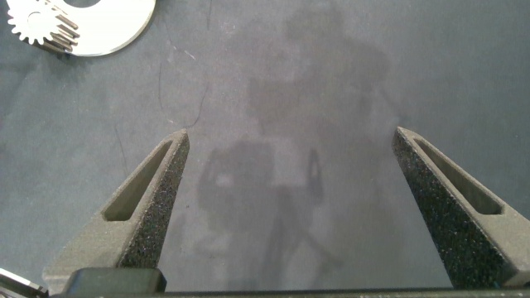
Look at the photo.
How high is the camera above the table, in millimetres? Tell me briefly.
It's 281 millimeters up.

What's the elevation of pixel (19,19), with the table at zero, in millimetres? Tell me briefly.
Its height is 32 millimeters.

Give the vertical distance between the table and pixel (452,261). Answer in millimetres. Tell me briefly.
Its height is 202 millimeters.

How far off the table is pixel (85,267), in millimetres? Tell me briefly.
Its height is 217 millimeters.

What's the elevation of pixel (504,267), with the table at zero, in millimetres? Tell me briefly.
Its height is 221 millimeters.

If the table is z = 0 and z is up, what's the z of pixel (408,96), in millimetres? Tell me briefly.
Its height is 0 millimeters.

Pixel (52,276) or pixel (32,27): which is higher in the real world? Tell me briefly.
It's pixel (52,276).

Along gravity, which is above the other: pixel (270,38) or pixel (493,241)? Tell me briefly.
It's pixel (493,241).

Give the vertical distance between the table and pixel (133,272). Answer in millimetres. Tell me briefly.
It's 218 millimeters up.

